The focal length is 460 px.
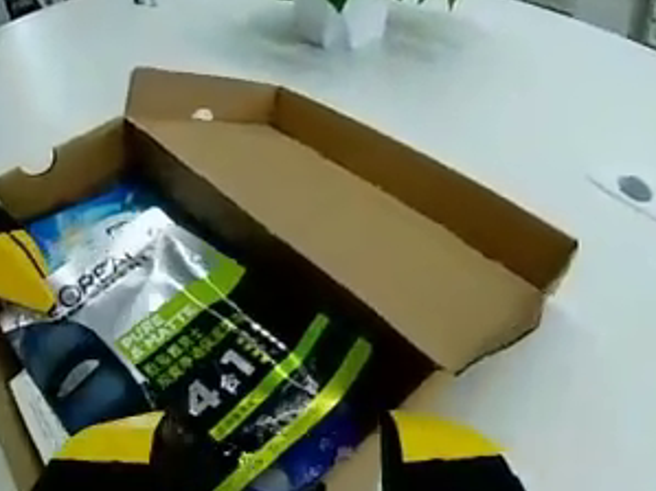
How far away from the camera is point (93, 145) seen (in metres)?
0.306

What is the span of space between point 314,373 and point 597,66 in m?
0.693

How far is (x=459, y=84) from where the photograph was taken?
1.777 ft

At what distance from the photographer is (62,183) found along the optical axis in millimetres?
302

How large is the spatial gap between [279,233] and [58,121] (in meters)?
0.474

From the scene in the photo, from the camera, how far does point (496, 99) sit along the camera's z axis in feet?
1.678

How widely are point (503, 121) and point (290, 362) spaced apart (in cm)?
39.5

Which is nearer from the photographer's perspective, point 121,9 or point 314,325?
point 314,325

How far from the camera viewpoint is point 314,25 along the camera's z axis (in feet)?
2.058

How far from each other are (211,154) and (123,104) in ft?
1.086

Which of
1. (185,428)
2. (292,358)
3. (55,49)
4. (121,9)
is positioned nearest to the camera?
(185,428)

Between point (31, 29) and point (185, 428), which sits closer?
point (185, 428)

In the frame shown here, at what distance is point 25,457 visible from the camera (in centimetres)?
14.8

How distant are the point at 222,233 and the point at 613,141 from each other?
440 mm

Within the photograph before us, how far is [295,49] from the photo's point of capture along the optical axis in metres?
0.641

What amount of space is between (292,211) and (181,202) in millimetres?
92

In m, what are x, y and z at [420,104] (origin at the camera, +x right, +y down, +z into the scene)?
(0.107, -0.159, 0.502)

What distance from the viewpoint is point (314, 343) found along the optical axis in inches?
7.81

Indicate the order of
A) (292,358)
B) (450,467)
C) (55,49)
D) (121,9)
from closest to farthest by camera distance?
(450,467) → (292,358) → (55,49) → (121,9)

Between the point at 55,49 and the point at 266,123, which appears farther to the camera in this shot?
the point at 55,49

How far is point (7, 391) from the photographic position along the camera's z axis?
175mm

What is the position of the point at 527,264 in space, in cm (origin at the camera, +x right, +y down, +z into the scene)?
(13.1, 1.4, 28.4)

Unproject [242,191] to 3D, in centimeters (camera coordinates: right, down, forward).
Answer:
(-4.8, -3.0, 25.4)
